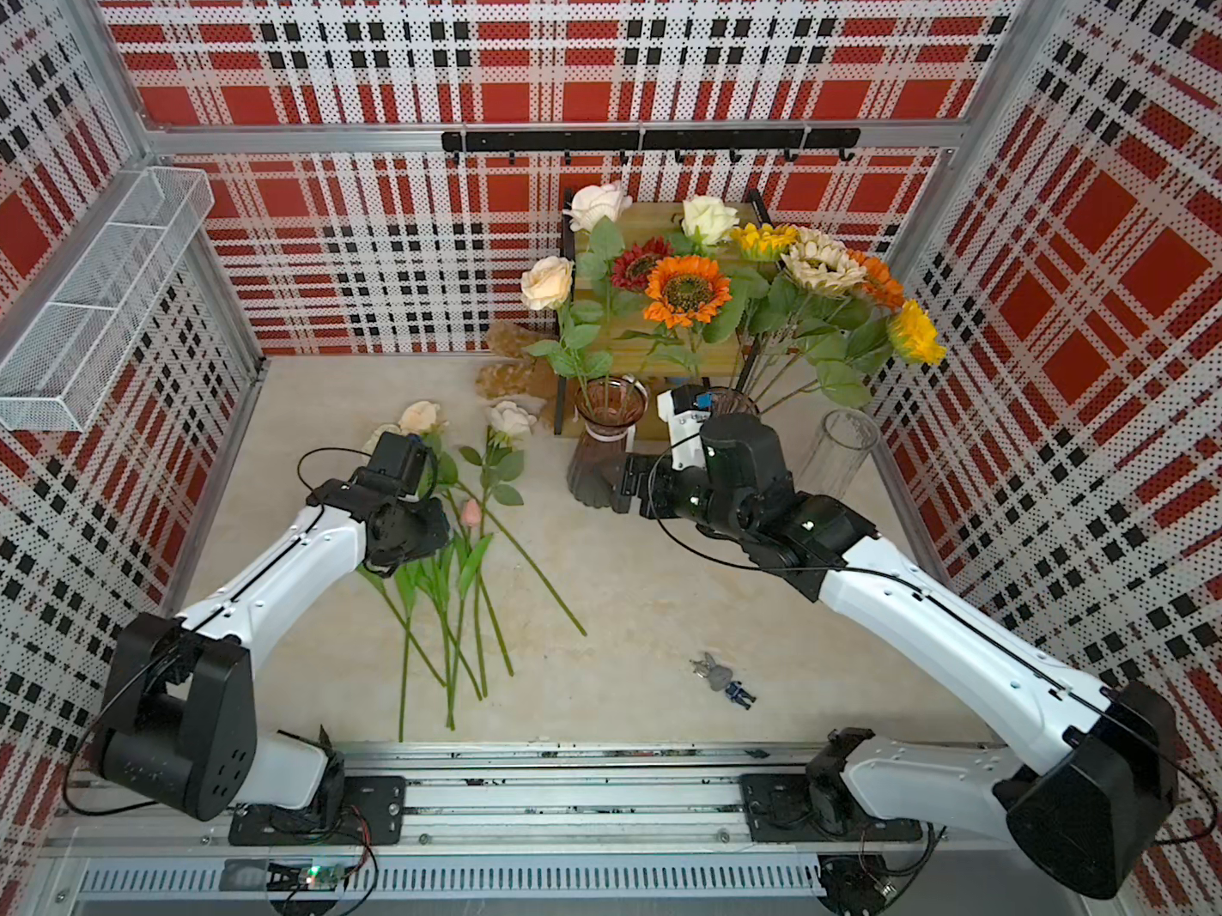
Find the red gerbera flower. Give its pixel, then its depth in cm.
(630, 265), 79.0 cm
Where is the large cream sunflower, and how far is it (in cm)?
(817, 258), 75.6 cm
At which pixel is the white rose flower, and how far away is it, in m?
(708, 220), 0.801 m
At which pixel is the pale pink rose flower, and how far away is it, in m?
(598, 208), 0.796 m
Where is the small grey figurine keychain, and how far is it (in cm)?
(719, 676), 83.5 cm
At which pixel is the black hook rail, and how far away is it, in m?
(498, 141), 0.902 m
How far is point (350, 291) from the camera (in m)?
1.178
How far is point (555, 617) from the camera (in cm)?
91.2
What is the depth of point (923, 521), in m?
1.067
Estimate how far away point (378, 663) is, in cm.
86.5
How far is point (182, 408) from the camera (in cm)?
105.2
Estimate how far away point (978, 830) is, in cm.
51.5
